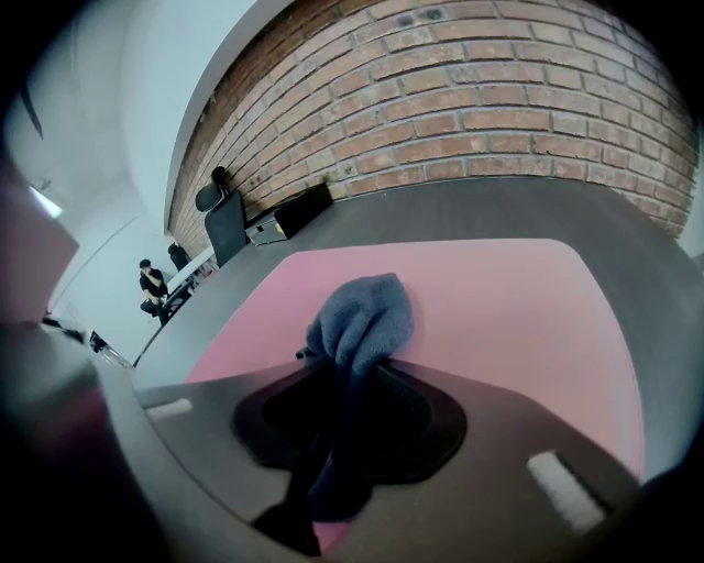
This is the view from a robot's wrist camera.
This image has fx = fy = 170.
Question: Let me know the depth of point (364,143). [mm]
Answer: 408 millimetres

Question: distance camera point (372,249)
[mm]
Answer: 240 millimetres

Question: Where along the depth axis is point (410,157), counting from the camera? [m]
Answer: 0.389 metres

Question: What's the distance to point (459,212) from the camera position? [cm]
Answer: 24.1 centimetres

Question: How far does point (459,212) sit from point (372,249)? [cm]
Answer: 16.3 centimetres

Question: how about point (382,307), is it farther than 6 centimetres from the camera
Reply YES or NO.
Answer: YES

